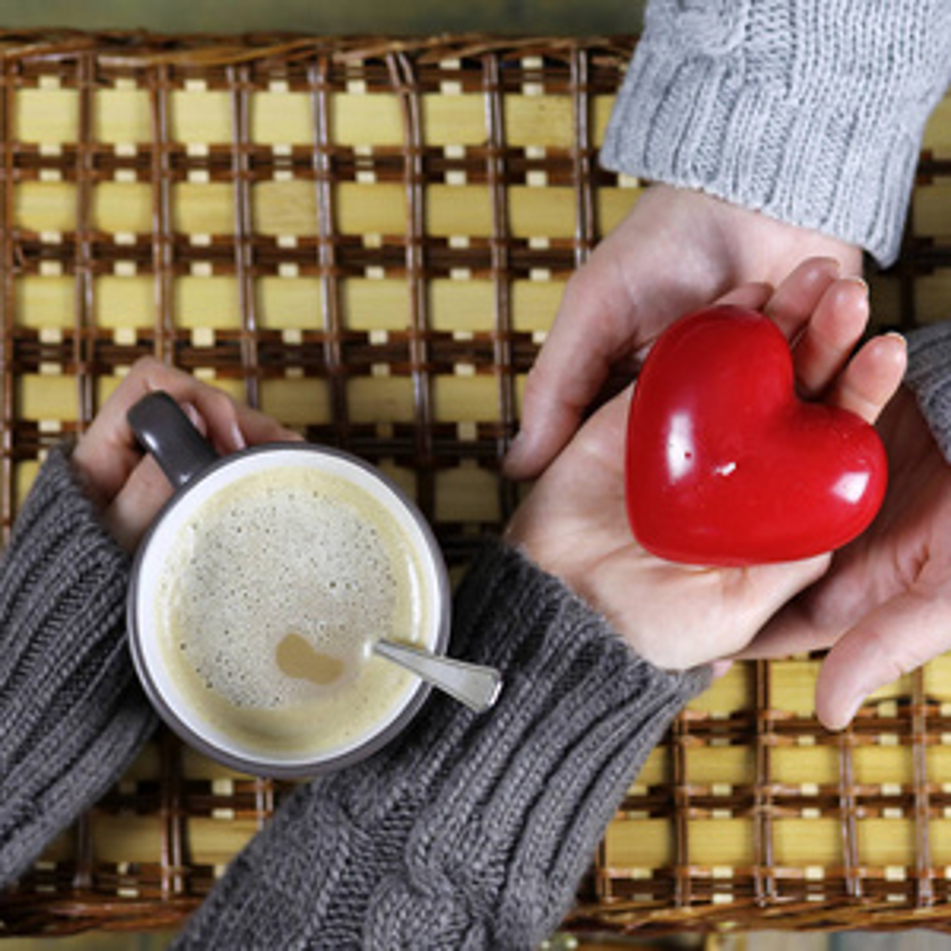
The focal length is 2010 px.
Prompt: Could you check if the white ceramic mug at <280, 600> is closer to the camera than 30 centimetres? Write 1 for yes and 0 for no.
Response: 0

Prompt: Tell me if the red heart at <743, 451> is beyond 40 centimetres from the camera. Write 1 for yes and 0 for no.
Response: 1

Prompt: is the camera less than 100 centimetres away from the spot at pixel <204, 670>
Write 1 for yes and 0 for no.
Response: 1

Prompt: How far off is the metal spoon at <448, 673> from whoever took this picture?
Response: 64.5 centimetres

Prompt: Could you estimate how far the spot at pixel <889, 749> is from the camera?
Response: 74.4 centimetres

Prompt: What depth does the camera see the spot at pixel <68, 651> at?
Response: 68.8 centimetres

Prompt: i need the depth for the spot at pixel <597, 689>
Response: 68.1 centimetres

